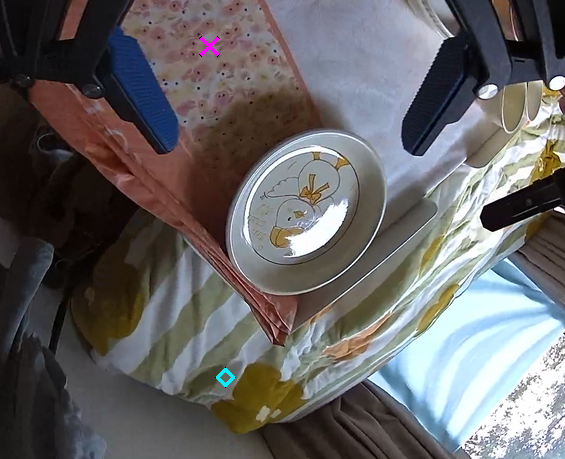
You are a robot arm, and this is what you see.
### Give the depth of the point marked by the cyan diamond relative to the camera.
60.6cm

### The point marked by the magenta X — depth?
17.9cm

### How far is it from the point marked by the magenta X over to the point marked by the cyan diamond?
66.0cm

